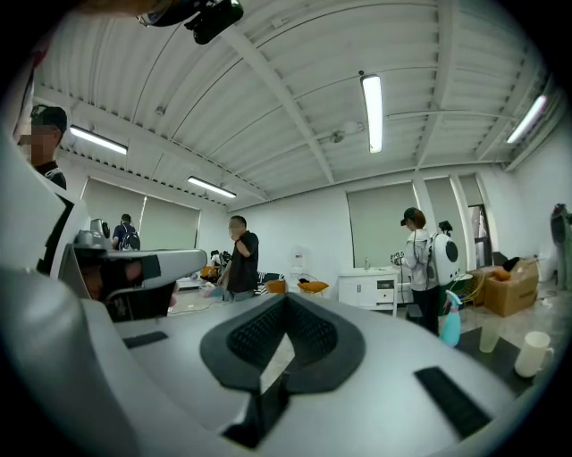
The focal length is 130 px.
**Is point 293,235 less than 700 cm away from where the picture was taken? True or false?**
True.

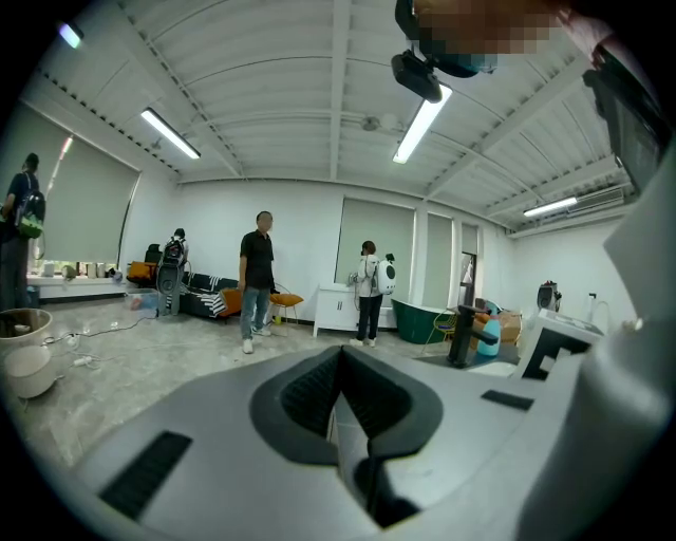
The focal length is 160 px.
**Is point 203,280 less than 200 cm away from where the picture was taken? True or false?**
False.

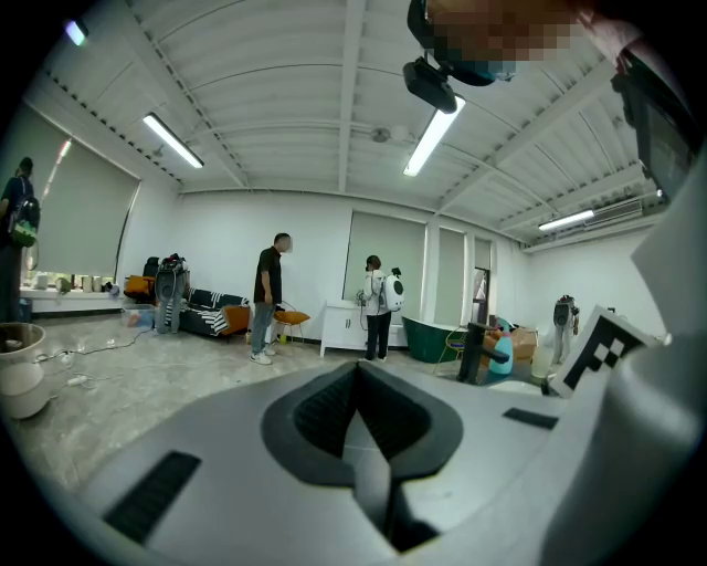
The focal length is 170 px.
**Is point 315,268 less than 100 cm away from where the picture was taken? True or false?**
False.

